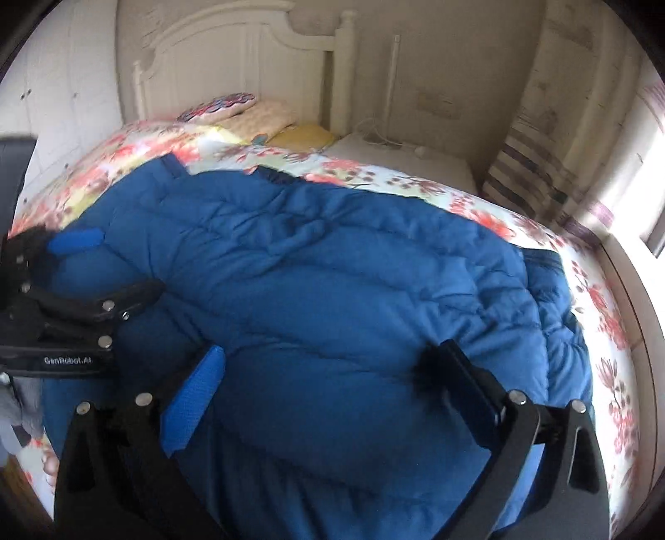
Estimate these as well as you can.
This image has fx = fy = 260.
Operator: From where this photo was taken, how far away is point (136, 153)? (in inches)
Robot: 13 inches
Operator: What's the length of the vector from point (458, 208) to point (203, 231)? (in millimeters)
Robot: 312 millimeters
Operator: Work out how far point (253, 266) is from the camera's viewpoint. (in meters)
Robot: 0.14 meters
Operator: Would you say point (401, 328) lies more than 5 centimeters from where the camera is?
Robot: yes
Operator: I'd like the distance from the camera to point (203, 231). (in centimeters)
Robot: 16 centimeters
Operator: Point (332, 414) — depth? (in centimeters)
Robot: 10 centimeters
